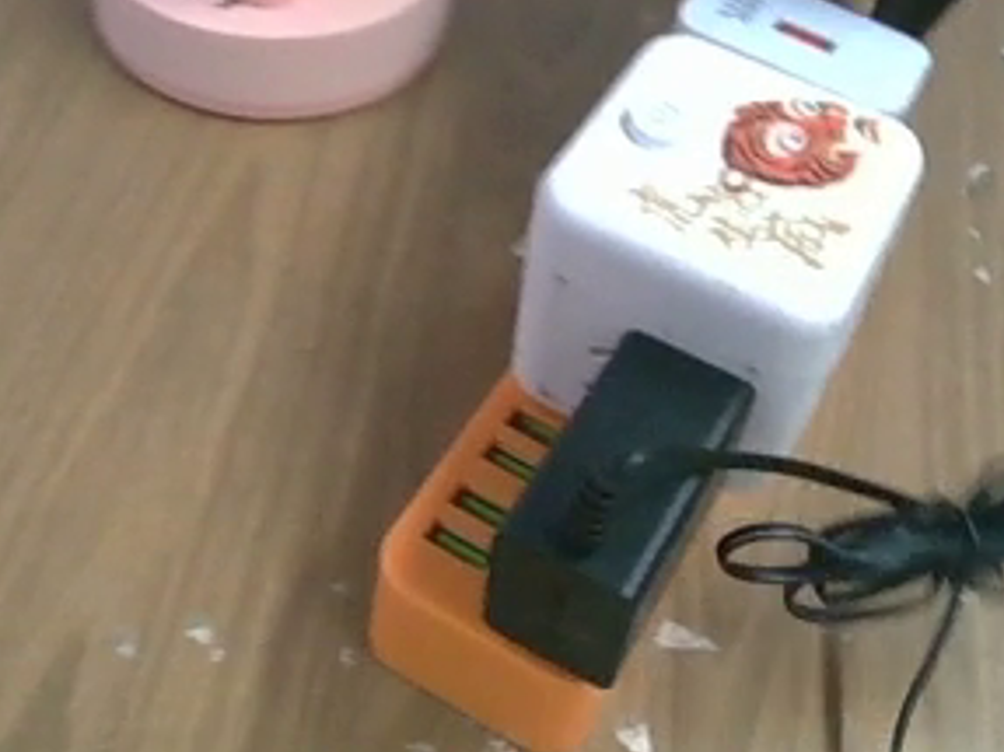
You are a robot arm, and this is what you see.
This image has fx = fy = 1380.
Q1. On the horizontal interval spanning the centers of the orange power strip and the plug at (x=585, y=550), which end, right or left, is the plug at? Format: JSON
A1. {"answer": "right"}

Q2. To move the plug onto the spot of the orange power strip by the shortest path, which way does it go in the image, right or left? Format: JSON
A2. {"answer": "left"}

